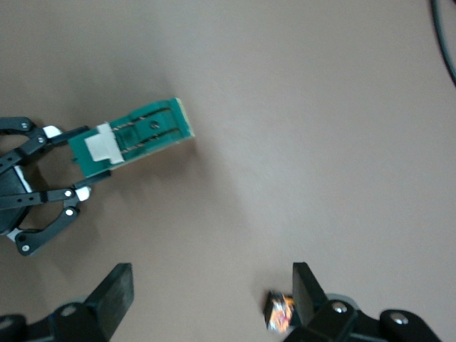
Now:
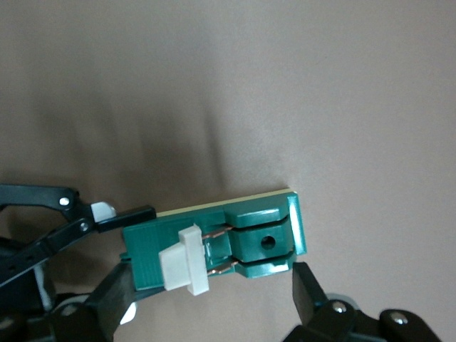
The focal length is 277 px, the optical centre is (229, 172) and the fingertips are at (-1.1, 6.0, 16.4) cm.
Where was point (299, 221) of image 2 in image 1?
[183, 116]
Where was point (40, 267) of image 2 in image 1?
[19, 167]
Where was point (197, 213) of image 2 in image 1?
[113, 121]
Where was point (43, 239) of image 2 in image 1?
[16, 148]
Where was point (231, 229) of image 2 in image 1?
[132, 123]
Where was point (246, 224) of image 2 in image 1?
[138, 116]
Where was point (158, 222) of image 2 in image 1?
[89, 131]
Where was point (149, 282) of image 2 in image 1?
[92, 170]
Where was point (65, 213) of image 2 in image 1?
[27, 134]
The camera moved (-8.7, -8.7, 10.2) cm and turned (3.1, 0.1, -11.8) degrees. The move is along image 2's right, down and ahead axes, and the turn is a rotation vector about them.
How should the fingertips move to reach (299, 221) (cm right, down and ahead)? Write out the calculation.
Same point in image 1: (183, 116)
Lens distortion: small
Corrected for the turn = (183, 116) rotated by (-3.1, -0.1, 11.8) degrees = (194, 123)
Parallax in x = 194 - 299 = -105 px
Pixels from centre = 194 - 229 = -35 px
Depth = (focal length * move right - pixels from centre * move ahead) / parallax = (277 * (-8.7) - (-35) * 10.2) / (-105) = (-2409.9 - (-357)) / (-105) = -2052.9 / (-105) = 19.6 cm
Right of the camera = (x - centre x) * depth / focal length = (299 - 229) * 19.6 / 277 = 5.0 cm
Down from the camera = (y - centre y) * depth / focal length = (221 - 172) * 19.6 / 277 = 3.5 cm
Offset = (right, down, depth) - fingertips = (5.0, 3.5, 19.6) - (-1.1, 6.0, 16.4) = (6.1, -2.5, 3.2) cm
If I closed now, would that point be between the fingertips? no
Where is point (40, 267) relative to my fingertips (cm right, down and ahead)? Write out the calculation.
Same point in image 1: (19, 167)
Lens distortion: small
Corrected for the turn = (19, 167) rotated by (-3.1, -0.1, 11.8) degrees = (23, 139)
Parallax in y = 139 - 267 = -128 px
Pixels from centre = 139 - 172 = -33 px
Depth = (focal length * move down - pixels from centre * move ahead) / parallax = (277 * (-8.7) - (-33) * 10.2) / (-128) = (-2409.9 - (-336.6)) / (-128) = -2073.3 / (-128) = 16.2 cm
Right of the camera: about -11.2 cm
Down from the camera: about 5.7 cm
Offset = (right, down, depth) - fingertips = (-11.2, 5.7, 16.2) - (-1.1, 6.0, 16.4) = (-10.1, -0.3, -0.2) cm
If I closed now, would that point be between the fingertips? no
